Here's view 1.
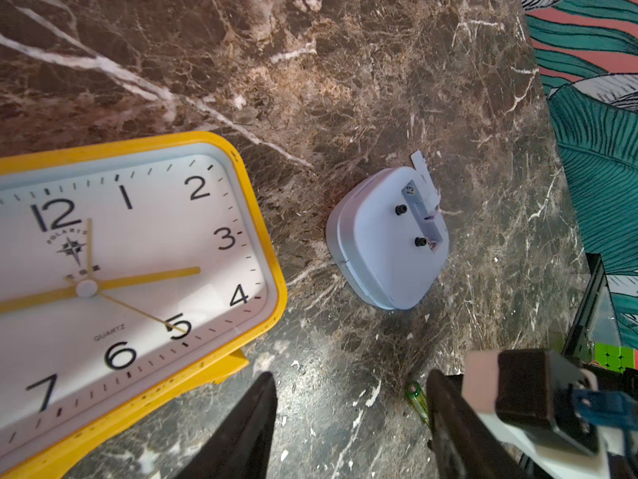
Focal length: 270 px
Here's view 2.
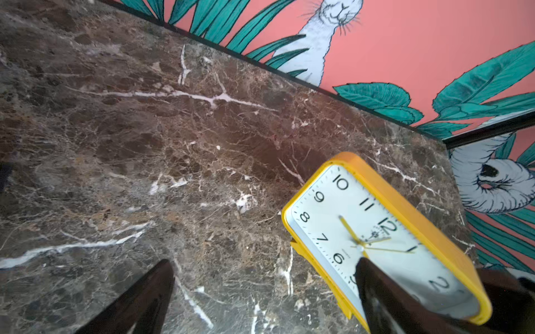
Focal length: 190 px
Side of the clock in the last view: right.
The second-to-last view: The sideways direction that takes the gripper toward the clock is left.
